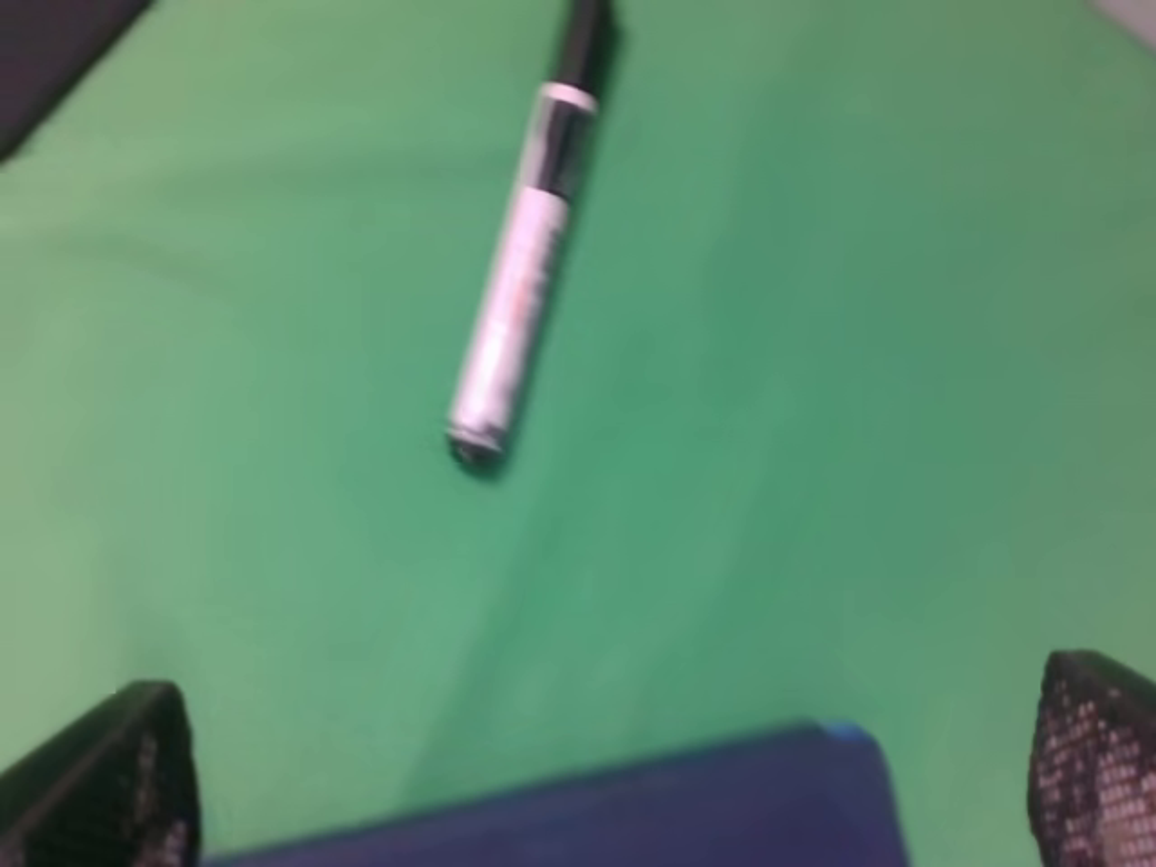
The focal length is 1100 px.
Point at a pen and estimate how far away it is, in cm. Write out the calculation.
Location: (495, 369)
Opposite edges: (506, 223), (560, 238)
Span in pixels = √((560 − 506)² + (238 − 223)²) = 56 px
Real span ≈ 1.7 cm
Depth = focal length × real span / span in pixels = 1100 × 1.7 / 56 = 33.4 cm
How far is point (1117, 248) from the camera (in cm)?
34.3
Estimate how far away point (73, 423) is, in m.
0.308
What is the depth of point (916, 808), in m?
0.317
